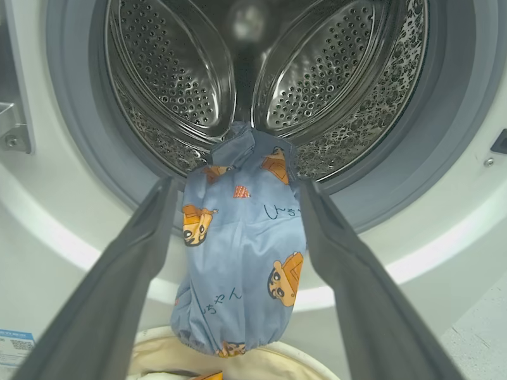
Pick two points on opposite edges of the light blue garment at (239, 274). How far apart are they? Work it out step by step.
True span ~ 26.4 cm
Edges: (231, 355), (254, 130)
Span in pixels = sqrt((254 - 231)**2 + (355 - 130)**2) = 226 px
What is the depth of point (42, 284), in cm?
31.4
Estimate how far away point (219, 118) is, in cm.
64.7
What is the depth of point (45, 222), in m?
0.282
